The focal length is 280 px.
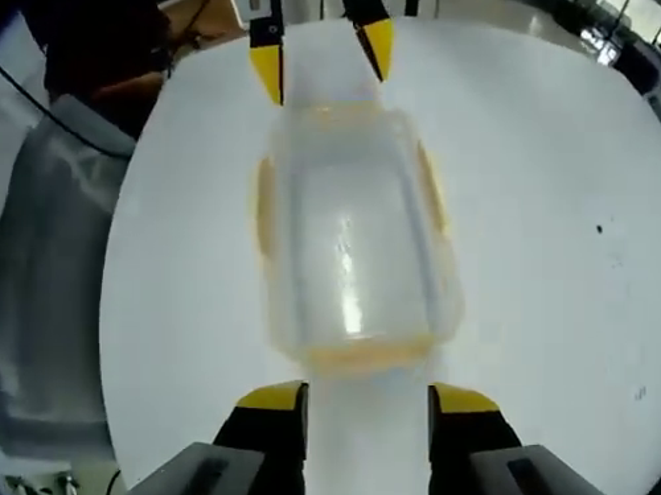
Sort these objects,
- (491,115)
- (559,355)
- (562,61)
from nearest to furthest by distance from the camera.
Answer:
(559,355), (491,115), (562,61)

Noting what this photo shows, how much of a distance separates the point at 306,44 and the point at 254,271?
381 mm

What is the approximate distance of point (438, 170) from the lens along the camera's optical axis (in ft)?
0.817

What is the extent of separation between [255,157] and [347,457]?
11.42 inches

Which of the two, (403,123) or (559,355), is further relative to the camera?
(403,123)

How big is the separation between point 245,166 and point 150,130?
22.5cm

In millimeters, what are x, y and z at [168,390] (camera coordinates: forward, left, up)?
(200, 152, -125)

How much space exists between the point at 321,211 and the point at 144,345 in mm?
217

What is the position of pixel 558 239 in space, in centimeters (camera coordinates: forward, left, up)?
(20.9, -22.2, 1.1)

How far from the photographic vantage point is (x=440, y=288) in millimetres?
208

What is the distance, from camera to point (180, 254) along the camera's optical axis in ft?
0.814

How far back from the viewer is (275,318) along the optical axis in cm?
21.5

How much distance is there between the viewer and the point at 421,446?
0.164m

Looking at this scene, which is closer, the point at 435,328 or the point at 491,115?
the point at 435,328

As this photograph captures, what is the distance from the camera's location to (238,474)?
0.149ft

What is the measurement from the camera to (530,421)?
0.154 meters

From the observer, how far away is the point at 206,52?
0.421m

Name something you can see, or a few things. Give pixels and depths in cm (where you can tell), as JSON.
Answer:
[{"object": "yellow latch", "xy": [265, 206], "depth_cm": 25.5}, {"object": "grey chair", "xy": [41, 284]}]
